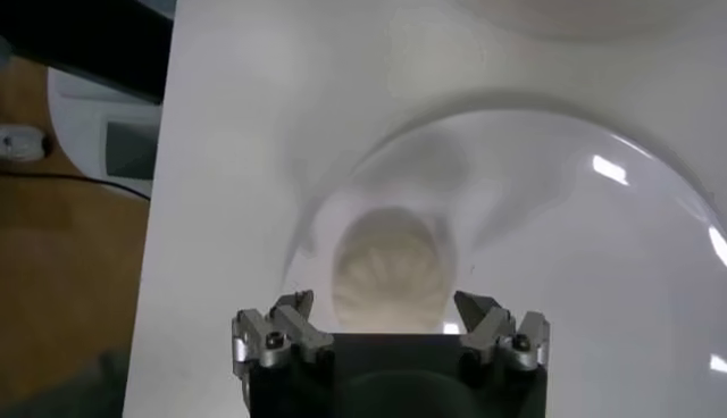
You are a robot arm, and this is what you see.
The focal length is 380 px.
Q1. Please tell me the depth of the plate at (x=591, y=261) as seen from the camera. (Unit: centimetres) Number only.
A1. 26.6

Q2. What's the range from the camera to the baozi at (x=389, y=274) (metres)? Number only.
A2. 0.251

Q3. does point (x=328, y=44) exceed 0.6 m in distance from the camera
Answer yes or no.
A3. No.

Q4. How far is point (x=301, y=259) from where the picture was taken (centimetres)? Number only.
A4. 25.6

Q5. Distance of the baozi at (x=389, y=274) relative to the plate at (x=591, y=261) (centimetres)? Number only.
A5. 14.5

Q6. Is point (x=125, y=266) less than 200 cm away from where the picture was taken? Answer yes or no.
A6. Yes.

